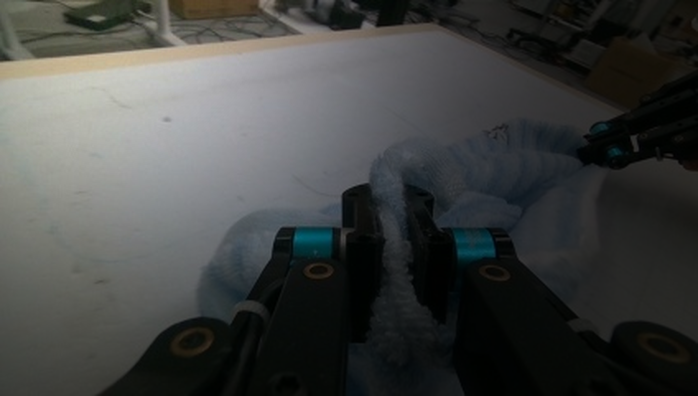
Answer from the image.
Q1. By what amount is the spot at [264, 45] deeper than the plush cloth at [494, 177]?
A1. 18.2 centimeters

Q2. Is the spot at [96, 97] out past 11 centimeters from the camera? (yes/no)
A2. yes

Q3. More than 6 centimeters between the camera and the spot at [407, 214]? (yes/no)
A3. yes

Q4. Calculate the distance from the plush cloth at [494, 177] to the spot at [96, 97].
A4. 29.8 centimeters

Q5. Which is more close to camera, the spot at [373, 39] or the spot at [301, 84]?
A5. the spot at [301, 84]

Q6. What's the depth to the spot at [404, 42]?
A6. 53.2 centimeters

